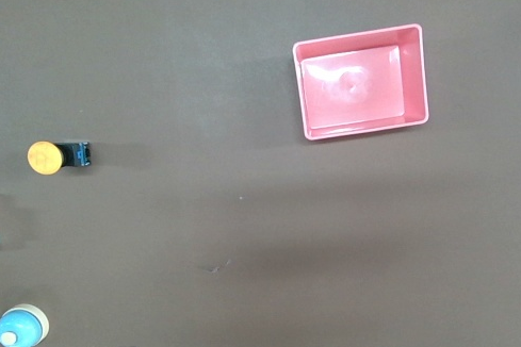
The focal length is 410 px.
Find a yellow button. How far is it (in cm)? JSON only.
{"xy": [45, 157], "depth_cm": 47.4}
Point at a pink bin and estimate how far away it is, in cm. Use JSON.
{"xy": [362, 79], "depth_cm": 52.8}
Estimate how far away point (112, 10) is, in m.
0.511
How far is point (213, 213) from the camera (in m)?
0.569
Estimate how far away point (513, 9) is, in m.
0.511
